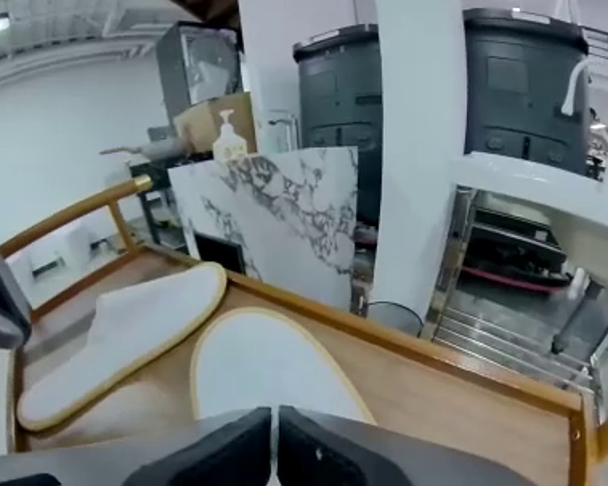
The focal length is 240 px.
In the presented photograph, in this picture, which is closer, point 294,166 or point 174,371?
point 174,371

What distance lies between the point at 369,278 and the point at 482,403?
2.953ft

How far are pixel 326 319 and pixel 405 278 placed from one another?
712mm

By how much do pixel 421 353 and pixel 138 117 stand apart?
403.3cm

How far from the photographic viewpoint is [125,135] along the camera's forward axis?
2.77 meters

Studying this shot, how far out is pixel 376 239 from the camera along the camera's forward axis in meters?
1.15

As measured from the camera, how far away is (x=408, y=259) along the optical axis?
0.80 metres

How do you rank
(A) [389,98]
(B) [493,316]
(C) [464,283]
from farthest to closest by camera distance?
1. (C) [464,283]
2. (B) [493,316]
3. (A) [389,98]

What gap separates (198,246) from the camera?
0.79 m

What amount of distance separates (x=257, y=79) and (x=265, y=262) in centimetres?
112.6

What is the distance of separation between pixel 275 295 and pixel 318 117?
116.5cm

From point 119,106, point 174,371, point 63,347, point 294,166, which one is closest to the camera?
point 174,371

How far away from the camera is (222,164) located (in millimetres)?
553

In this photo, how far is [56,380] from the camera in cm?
14.4

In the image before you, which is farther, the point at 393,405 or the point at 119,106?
the point at 119,106

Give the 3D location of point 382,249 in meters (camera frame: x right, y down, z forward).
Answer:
(0.278, 0.018, 0.854)

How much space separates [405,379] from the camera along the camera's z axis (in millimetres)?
150

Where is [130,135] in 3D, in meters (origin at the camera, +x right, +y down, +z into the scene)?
(-2.307, -1.591, 2.818)

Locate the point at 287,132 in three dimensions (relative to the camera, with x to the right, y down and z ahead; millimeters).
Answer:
(-51, -394, 850)

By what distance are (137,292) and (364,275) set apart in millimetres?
932

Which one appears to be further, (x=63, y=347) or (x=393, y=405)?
(x=63, y=347)

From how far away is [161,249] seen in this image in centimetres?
39.1

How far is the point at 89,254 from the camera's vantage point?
233.4 cm
